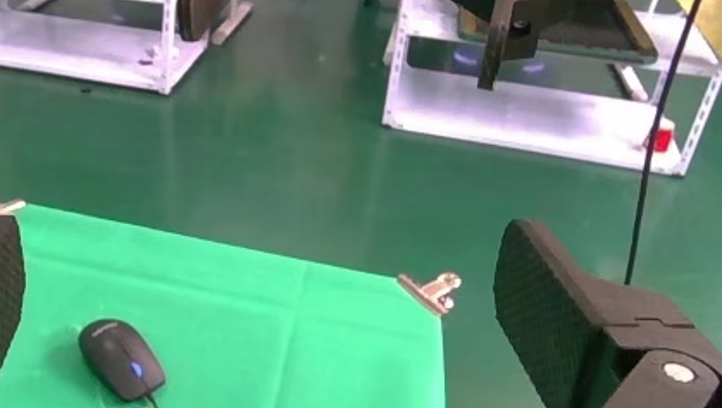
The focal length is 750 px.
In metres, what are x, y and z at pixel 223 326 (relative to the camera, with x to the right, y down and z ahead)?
(-0.152, 0.134, 0.810)

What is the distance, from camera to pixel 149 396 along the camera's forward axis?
0.708 meters

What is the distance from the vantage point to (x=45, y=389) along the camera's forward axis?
689mm

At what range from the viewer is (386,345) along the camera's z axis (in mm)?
833

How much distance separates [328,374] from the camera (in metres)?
0.780

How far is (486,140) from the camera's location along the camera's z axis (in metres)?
2.482

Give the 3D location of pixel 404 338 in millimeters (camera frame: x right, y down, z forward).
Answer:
(43, 147, 849)

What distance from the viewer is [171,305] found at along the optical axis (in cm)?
82.2

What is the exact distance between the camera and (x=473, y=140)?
8.197ft

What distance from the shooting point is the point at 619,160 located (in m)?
2.479

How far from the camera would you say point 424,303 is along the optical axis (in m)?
0.905

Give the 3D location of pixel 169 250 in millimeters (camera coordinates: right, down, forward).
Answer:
(-237, 57, 902)
